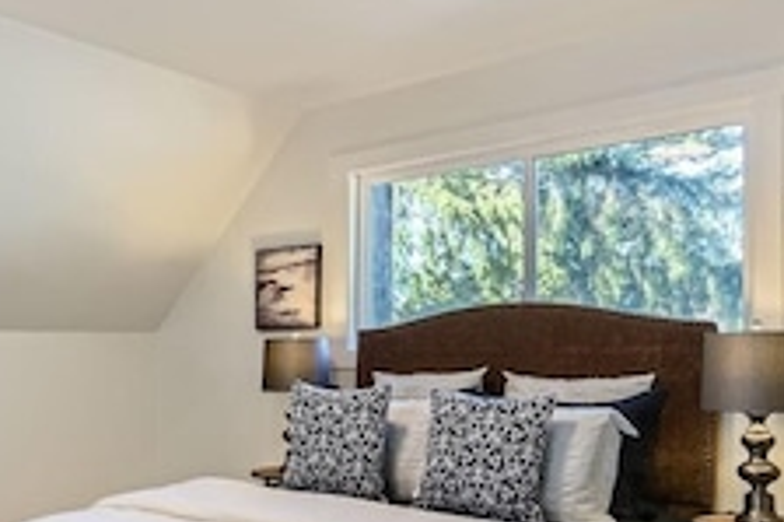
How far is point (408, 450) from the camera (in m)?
3.48
